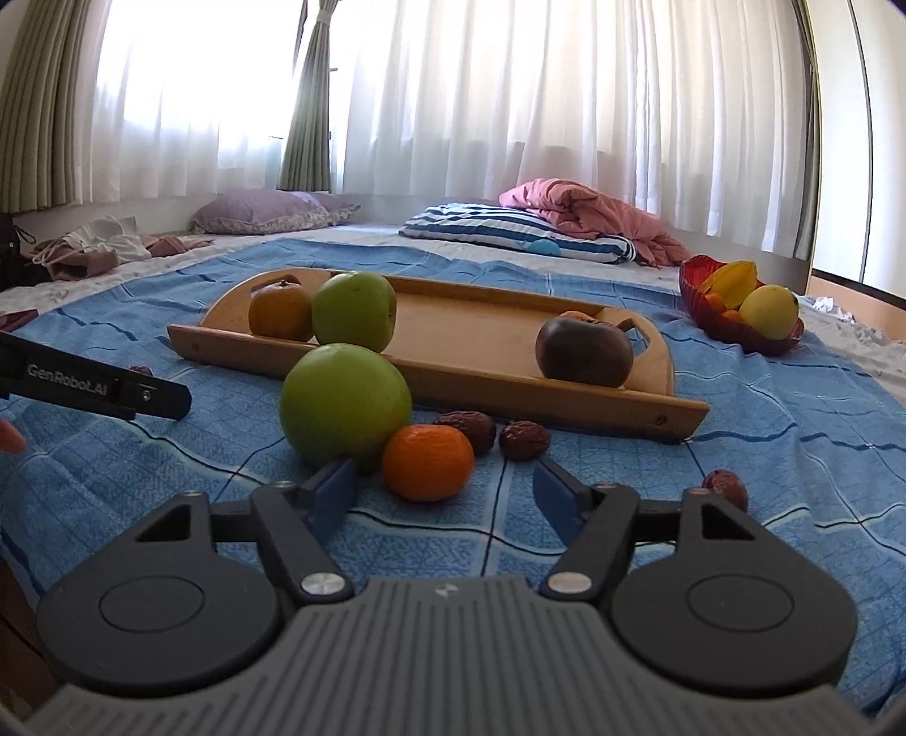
Exceeds 5.2 cm in width: the small round orange tangerine at x=428, y=463?
A: Yes
B: No
B
Find which of the blue cloth at x=793, y=453 and the small round orange tangerine at x=428, y=463 lies farther from the camera.
A: the blue cloth
B: the small round orange tangerine
A
Could you work out the distance between the wooden tray at x=652, y=397 and the blue cloth at x=793, y=453?
A: 65 cm
B: 11 cm
C: 36 cm
D: 20 cm
B
Looking at this photo, what's the depth of the wooden tray at x=652, y=397?
A: 40 cm
B: 23 cm
B
